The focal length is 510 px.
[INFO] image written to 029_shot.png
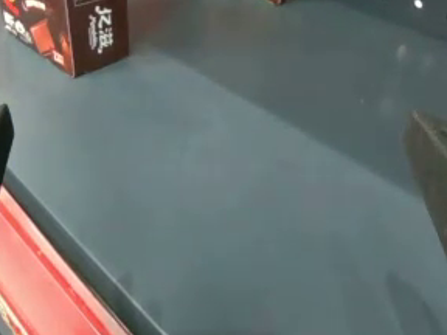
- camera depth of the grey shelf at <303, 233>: 24.8 cm
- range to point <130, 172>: 26.7 cm
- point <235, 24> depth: 40.6 cm
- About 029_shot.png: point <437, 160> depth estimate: 11.1 cm
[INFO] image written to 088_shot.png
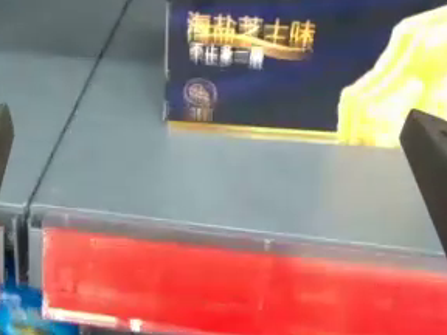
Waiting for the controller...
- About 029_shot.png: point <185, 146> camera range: 28.6 cm
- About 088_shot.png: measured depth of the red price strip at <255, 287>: 21.9 cm
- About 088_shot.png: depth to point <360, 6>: 22.6 cm
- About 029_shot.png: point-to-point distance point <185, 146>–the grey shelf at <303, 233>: 8.2 cm
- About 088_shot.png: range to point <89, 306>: 22.2 cm
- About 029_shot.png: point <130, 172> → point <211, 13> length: 20.5 cm
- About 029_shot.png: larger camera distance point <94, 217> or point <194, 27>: Point <194, 27>
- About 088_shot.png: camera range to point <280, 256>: 21.6 cm
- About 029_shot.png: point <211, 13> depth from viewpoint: 41.9 cm
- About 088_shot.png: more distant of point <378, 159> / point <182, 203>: Point <378, 159>
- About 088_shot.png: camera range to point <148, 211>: 22.0 cm
